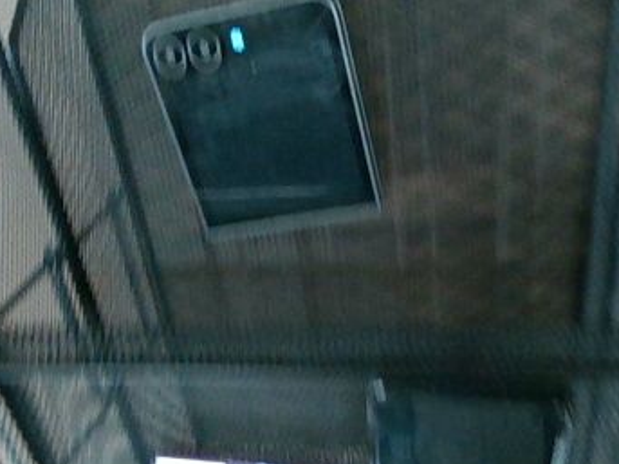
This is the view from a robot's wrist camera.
What is the depth value of point <58, 183> (cm)? 32.0
What is the depth value of point <159, 91> (cm)? 35.1
What is the depth value of point <26, 139> (cm)? 29.8
What is the depth value of point <601, 437> (cm)? 24.6
What is the depth value of point <482, 141> (cm)? 33.1
What is the depth value of point <352, 374> (cm)? 21.7
Work out how far point <163, 257> is from the camera's viewpoint. In cm, please. 39.6
